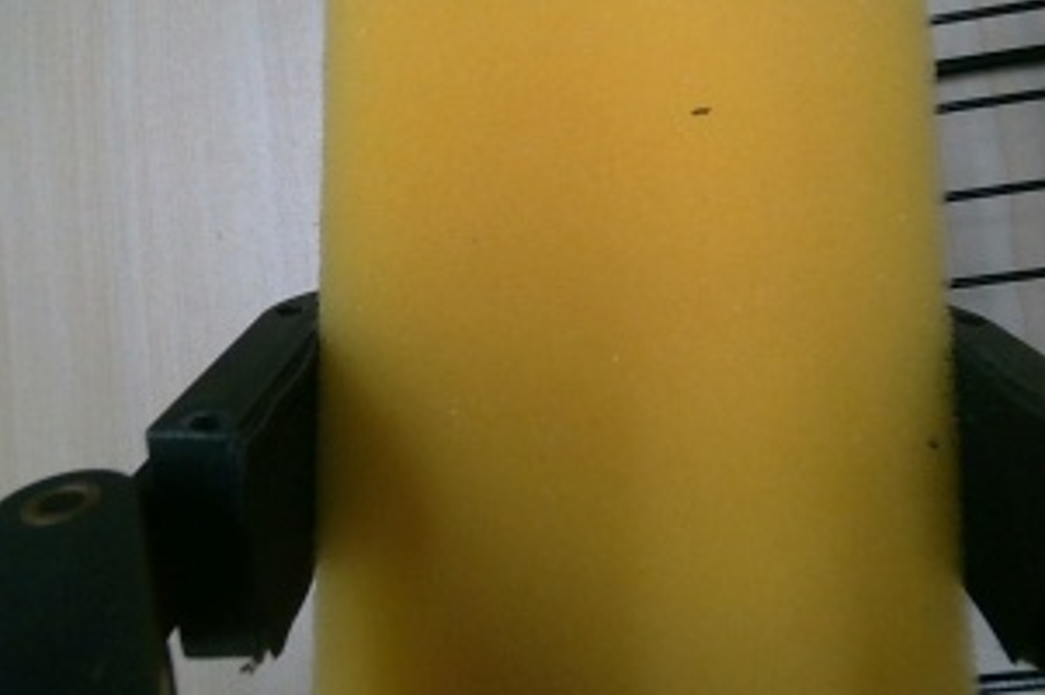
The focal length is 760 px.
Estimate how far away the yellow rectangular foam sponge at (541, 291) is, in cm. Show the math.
Physical size ≈ 6.6 cm
Endpoints: (324, 291), (939, 291)
Size in the image = 939 - 324 = 615 px
Depth = focal length × physical size / size in the image = 760 × 6.6 / 615 = 8.2 cm
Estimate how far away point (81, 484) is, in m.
0.065
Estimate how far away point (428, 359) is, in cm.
7.9
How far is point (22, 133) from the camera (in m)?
0.211
